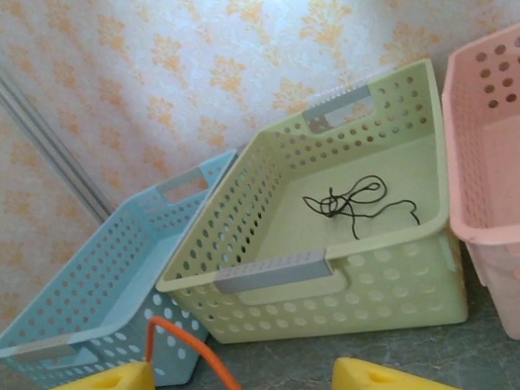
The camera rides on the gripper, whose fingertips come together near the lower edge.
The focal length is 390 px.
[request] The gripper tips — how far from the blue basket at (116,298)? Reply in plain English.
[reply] The distance from the fingertips to the blue basket at (116,298) is 0.447 meters.
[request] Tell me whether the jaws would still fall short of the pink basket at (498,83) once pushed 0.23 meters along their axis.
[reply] Yes
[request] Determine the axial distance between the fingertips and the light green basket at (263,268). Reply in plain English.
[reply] Along where the gripper points, the separation between its tips and the light green basket at (263,268) is 0.132 meters.
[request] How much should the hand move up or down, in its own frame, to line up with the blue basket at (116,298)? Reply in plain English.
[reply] The up/down move of the end effector in its own frame that lines it up with the blue basket at (116,298) is 0.228 meters down.
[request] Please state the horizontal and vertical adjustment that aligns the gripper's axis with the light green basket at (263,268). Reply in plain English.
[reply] Aligning the claw with the light green basket at (263,268) in the gripper's frame takes 0.014 meters right and 0.050 meters down.
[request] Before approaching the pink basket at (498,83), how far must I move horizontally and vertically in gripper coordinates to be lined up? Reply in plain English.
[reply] The sideways and vertical offset from the gripper's axis to the pink basket at (498,83) is 0.242 meters right and 0.040 meters up.
